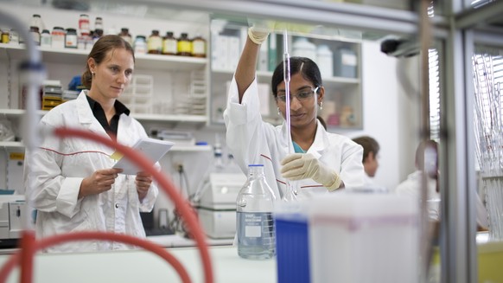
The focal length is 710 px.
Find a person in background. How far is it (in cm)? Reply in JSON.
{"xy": [86, 164], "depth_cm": 240.2}
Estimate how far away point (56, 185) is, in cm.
233.3
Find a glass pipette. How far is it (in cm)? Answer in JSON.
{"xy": [286, 80], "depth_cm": 197.6}
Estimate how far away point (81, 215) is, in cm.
238.8
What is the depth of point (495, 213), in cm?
163.9
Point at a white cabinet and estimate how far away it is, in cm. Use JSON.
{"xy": [272, 55], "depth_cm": 380.0}
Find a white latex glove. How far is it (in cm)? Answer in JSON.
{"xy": [309, 170], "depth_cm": 191.7}
